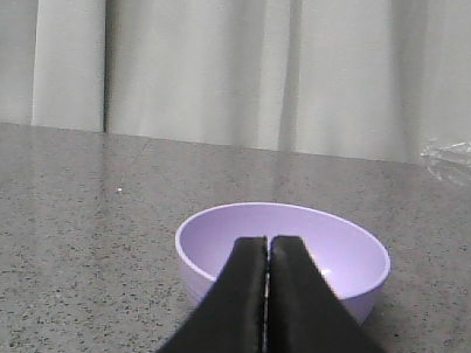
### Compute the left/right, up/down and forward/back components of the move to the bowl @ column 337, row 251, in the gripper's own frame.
Right 0.050 meters; down 0.152 meters; forward 0.248 meters

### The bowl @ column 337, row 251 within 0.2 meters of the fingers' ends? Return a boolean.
False

